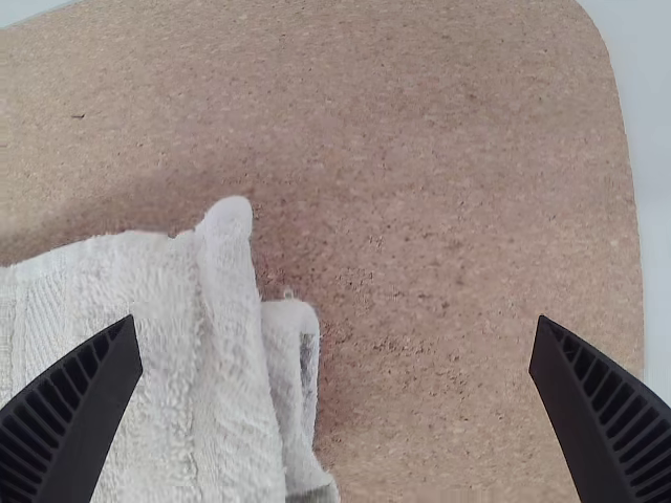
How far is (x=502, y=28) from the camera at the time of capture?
0.167 meters

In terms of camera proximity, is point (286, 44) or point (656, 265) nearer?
point (656, 265)

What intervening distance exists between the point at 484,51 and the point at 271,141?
0.073m

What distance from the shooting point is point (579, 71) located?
0.534 ft

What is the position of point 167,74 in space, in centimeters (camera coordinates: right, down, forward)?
(-5.9, -6.4, 17.6)

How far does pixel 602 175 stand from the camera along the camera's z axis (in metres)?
0.158

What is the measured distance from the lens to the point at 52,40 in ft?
0.606

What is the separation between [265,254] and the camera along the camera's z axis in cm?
16.6

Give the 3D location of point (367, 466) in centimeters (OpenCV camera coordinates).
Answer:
(0.7, 5.8, 15.6)

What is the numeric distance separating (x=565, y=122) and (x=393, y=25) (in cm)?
6.2

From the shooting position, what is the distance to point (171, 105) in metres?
0.175

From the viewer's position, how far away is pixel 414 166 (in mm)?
164

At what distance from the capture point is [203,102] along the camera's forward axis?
0.570 feet

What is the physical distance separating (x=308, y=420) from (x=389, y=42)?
4.59 inches

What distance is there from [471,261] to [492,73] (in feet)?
0.196

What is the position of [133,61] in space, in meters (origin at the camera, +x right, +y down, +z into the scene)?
(-0.073, -0.071, 0.179)

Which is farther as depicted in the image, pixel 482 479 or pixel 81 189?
pixel 81 189

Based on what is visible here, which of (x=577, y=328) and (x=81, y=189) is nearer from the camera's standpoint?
(x=577, y=328)

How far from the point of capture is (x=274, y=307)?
15.4 centimetres

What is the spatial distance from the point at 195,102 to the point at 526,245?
11.1 cm

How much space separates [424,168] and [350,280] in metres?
0.039
